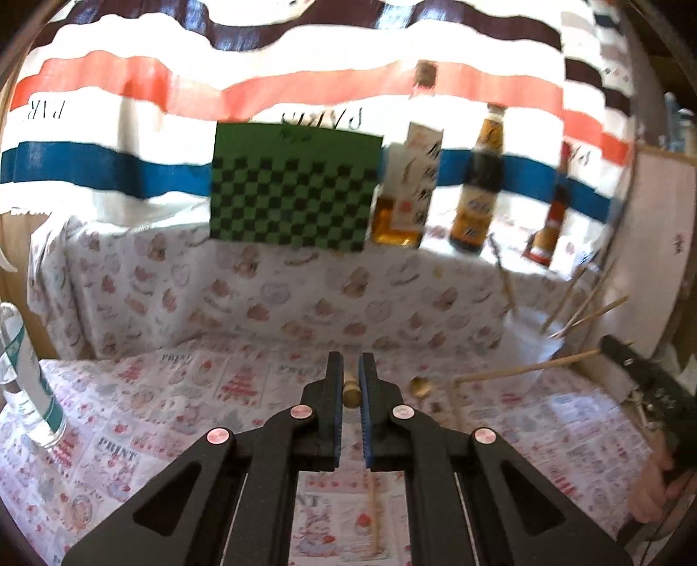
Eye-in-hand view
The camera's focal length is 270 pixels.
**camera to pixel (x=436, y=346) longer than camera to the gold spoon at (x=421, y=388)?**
yes

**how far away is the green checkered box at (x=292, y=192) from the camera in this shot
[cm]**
25.2 centimeters

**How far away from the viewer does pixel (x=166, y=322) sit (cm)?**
31.1 centimeters

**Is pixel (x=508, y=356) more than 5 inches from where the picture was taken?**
yes

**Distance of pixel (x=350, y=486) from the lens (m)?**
0.182 meters

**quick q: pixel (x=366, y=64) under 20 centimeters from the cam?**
no

